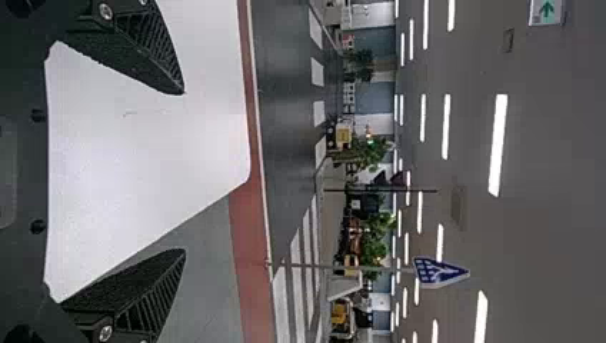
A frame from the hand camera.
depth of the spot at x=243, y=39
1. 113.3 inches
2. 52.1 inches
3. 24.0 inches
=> 1. 113.3 inches
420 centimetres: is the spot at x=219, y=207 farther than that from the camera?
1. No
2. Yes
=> 1. No
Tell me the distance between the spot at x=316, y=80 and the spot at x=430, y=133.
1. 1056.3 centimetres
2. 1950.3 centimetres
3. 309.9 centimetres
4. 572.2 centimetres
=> 3. 309.9 centimetres
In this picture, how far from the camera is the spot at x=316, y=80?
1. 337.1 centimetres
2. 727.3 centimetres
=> 2. 727.3 centimetres
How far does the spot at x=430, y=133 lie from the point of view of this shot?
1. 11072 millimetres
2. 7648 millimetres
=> 2. 7648 millimetres
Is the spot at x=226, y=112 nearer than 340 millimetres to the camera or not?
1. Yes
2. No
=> 2. No
